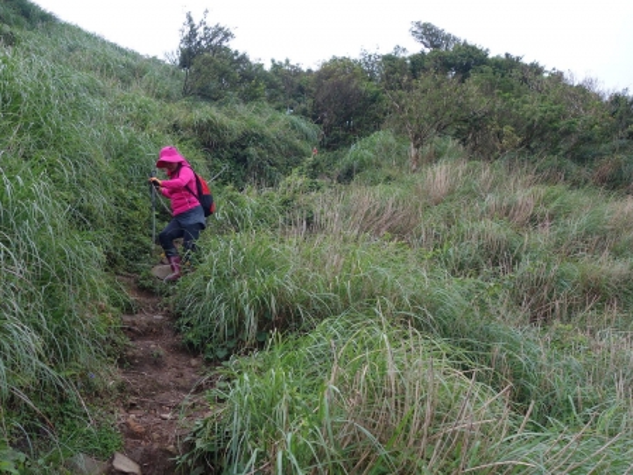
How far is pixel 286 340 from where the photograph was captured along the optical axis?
428 centimetres

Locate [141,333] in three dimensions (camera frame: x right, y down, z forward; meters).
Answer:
(-1.40, 0.77, 4.82)

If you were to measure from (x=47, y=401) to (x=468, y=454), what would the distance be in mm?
2149

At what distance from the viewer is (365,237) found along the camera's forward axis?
6369 mm

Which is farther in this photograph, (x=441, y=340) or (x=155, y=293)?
(x=155, y=293)

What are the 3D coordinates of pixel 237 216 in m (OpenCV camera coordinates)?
(-0.99, -0.27, 7.65)

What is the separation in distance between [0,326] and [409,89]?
47.1ft

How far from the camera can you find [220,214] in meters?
7.51

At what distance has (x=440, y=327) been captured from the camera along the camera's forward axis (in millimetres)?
4851

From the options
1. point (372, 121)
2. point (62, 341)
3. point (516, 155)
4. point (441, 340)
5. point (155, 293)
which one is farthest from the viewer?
point (372, 121)

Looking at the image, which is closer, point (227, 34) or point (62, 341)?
point (62, 341)

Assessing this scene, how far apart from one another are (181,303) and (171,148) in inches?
82.5

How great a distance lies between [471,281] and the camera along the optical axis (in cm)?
571

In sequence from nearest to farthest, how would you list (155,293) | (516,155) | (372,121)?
(155,293) → (516,155) → (372,121)

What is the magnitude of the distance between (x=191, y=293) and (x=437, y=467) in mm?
3125

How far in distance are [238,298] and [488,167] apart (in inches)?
291

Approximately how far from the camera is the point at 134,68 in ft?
44.9

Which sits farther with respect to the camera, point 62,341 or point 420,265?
point 420,265

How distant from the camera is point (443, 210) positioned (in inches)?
355

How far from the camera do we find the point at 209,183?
9.07 metres

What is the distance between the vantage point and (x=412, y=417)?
282cm

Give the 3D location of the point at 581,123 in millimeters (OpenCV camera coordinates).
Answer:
(5410, -2338, 12881)

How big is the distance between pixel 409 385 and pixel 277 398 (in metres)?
0.69
